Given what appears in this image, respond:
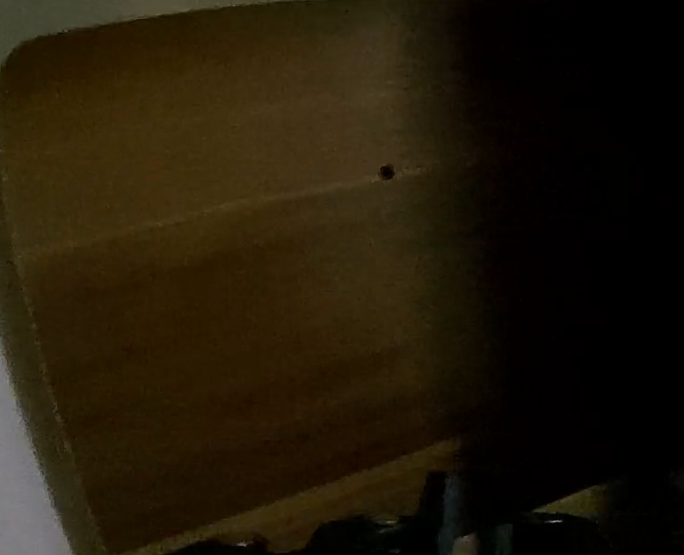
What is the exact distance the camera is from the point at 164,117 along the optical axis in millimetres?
295

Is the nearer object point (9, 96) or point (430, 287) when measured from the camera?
point (9, 96)

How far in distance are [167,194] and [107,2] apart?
0.098 m

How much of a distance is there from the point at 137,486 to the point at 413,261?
6.80 inches

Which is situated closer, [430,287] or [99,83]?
[99,83]

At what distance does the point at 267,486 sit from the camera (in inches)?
12.30

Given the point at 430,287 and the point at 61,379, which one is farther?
the point at 430,287

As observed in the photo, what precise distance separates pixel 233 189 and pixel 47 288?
0.095 meters

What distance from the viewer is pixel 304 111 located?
0.317m

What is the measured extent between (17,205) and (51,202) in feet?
0.052

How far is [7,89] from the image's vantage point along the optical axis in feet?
0.884

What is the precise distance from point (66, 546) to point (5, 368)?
86mm

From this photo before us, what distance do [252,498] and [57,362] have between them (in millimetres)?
112

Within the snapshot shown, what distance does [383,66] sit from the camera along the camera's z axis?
13.01 inches

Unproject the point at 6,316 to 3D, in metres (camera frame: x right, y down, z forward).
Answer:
(-0.150, 0.014, 0.275)

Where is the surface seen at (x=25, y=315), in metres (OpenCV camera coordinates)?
(-0.141, 0.013, 0.278)

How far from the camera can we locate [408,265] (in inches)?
13.32

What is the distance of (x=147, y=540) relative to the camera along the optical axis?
29.4cm

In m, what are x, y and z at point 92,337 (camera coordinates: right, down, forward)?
(-0.112, 0.024, 0.286)

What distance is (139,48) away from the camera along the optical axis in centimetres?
29.0

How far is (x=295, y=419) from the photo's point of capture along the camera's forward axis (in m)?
0.317
